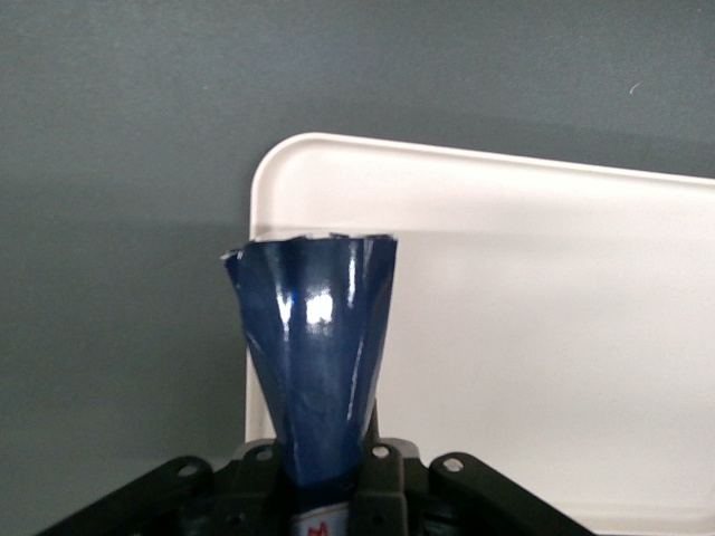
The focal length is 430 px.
How far off is the pale pinkish-white tray near <525, 335> from whoever took this picture?
It's 25.0 centimeters away.
Looking at this photo, what's the depth of the cookie box near <318, 347>?
Around 10.8 centimeters.
Can you tell how far point <463, 114> is from the camera?
Around 22.0 centimeters.
